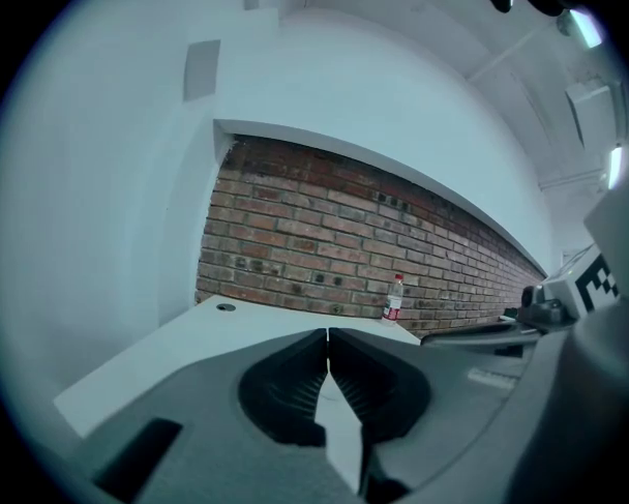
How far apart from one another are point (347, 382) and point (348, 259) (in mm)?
574

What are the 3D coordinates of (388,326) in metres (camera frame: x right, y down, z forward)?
(0.308, 0.312, 0.575)

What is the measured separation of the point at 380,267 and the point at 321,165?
521mm

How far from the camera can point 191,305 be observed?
54.2 centimetres

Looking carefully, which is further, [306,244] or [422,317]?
[422,317]

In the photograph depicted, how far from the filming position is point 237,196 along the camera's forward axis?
1.917ft

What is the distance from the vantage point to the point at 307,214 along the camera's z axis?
24.47 inches

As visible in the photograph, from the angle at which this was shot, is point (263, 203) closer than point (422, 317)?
Yes

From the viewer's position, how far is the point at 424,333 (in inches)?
27.38

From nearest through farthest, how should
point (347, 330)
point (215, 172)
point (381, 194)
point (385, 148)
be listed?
point (347, 330) < point (385, 148) < point (215, 172) < point (381, 194)

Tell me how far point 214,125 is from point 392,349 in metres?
0.78

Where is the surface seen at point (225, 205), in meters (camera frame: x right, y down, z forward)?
(-0.363, -0.190, 0.577)

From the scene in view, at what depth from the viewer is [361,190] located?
651 mm

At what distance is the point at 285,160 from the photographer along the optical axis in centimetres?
60.8

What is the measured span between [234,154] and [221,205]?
0.23 m

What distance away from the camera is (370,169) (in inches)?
25.84

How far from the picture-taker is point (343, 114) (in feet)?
1.58

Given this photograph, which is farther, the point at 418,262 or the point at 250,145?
the point at 418,262

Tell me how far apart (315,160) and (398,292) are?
2.165ft

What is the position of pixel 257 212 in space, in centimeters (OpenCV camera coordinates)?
(-22.8, -15.7, 59.5)

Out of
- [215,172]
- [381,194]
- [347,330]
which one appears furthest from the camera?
[381,194]

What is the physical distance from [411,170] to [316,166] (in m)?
0.40

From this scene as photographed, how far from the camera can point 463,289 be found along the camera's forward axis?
2.431 feet
